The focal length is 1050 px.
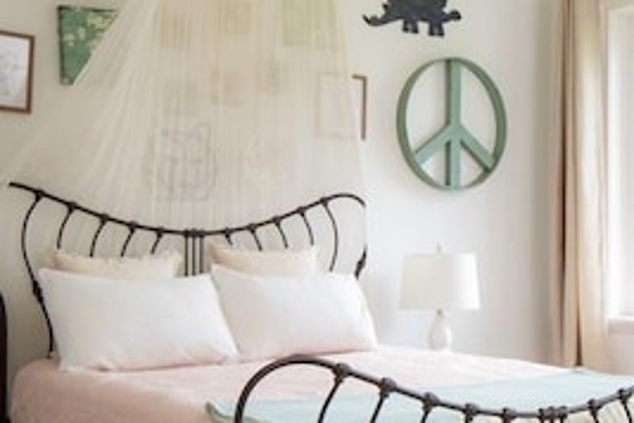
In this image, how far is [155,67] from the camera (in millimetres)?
3672

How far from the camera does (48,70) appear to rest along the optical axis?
3.96 metres

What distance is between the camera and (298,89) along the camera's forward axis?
384 centimetres

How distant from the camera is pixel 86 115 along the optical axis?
3.71 meters

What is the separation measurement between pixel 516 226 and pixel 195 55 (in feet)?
6.70

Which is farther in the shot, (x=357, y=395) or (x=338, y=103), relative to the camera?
(x=338, y=103)

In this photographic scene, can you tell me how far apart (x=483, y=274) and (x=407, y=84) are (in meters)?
0.98

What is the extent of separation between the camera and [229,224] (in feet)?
13.6

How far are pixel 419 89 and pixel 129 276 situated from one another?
174cm

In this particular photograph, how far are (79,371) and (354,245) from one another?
150cm

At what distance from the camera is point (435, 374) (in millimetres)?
3240

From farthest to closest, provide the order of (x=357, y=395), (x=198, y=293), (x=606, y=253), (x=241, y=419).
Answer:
1. (x=606, y=253)
2. (x=198, y=293)
3. (x=357, y=395)
4. (x=241, y=419)

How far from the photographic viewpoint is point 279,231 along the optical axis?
4280 mm

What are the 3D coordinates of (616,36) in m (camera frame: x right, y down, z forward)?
(1.42, -0.83, 4.92)

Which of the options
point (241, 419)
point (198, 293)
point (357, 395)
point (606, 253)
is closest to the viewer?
point (241, 419)

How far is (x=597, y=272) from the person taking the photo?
4.82 metres

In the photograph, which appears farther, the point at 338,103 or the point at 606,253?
the point at 606,253

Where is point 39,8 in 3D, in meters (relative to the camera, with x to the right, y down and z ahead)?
(-0.98, -0.72, 3.95)

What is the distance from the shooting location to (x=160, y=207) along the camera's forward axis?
3.99m

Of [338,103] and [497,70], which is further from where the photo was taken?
[497,70]

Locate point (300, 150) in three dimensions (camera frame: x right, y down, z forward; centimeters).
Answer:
(-6, -22, 389)

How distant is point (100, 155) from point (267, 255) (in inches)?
28.6

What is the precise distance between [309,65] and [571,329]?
6.24 feet
